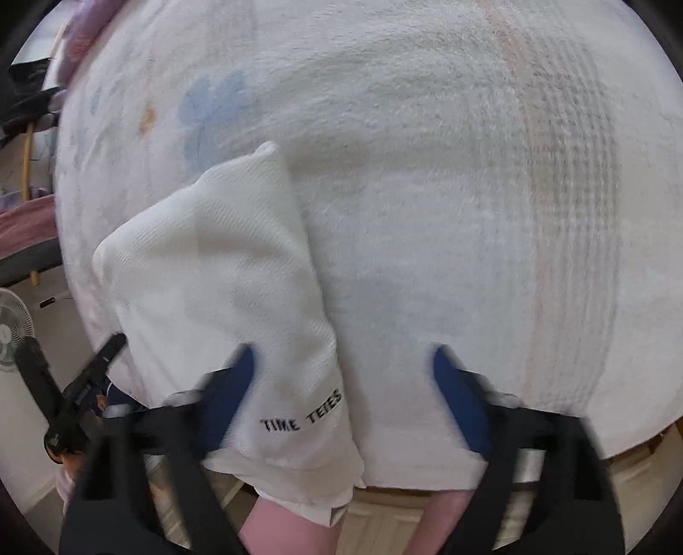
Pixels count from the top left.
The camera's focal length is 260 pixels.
The range from the camera to point <396, 405> is 6.3 inches.
Seen from the camera, point <481, 338> lies at a depth of 4.9 inches.
The estimated depth of point <331, 118> from the camera is 4.8 inches.
The estimated depth of point <527, 210> from the camera is 3.8 inches.
The picture puts point <245, 80> at a depth of 5.4 inches.
Relative to the camera, point <197, 144> sits at a depth of 6.6 inches.
The depth at point <305, 139> is 5.2 inches.
Measured point to point, point <396, 405> and point <197, 144> are 9.7 inches apart.
